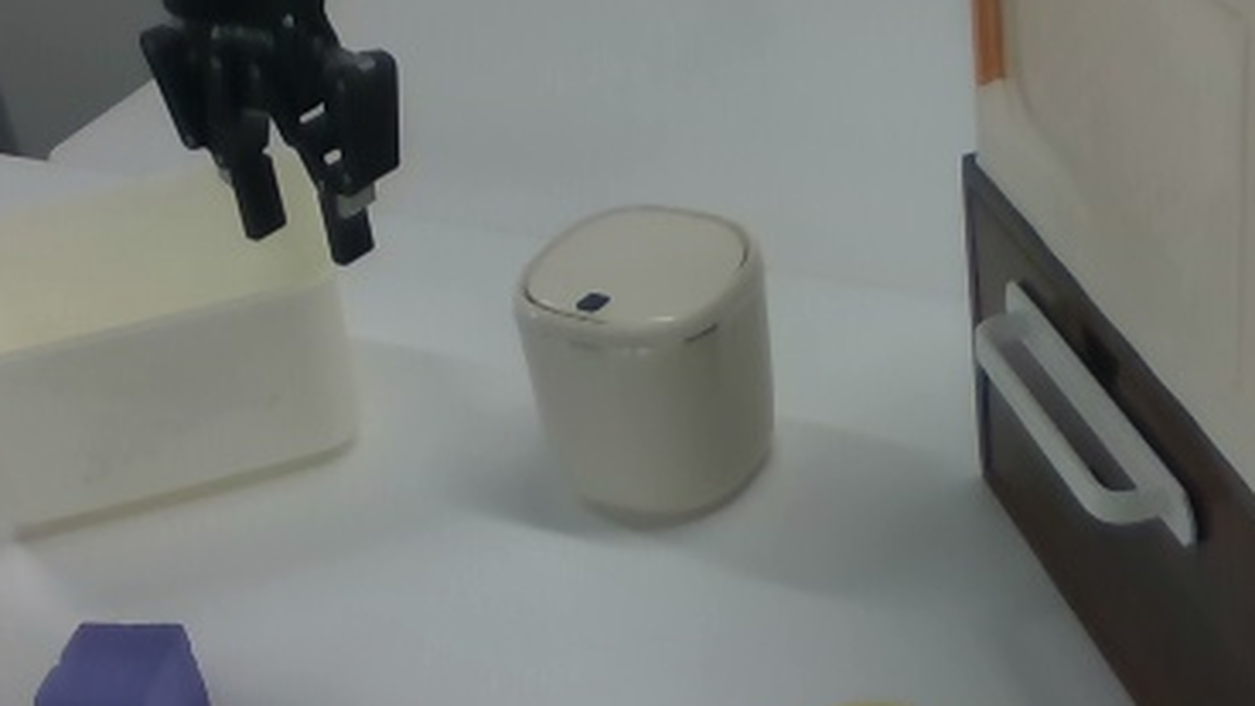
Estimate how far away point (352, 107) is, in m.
0.885
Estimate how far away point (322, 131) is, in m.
0.918
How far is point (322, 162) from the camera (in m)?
0.917
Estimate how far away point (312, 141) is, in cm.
91.4
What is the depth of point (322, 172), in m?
0.920
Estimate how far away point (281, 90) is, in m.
0.906
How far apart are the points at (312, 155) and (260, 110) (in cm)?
3.3
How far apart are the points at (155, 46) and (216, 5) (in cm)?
8.8
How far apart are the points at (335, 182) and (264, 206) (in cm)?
7.4
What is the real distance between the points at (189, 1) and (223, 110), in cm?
6.9
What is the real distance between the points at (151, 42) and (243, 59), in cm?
6.0
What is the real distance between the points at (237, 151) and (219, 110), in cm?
2.8
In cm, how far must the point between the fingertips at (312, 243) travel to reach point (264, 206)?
3.1
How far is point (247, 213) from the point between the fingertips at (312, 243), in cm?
3.4
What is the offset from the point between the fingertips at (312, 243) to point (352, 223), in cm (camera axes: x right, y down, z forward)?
2.5, -0.7, -3.7
